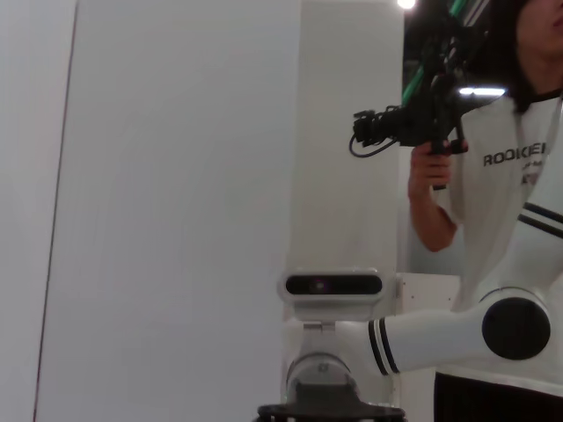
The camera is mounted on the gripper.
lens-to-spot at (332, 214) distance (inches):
74
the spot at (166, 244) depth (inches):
35
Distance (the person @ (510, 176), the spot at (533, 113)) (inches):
5
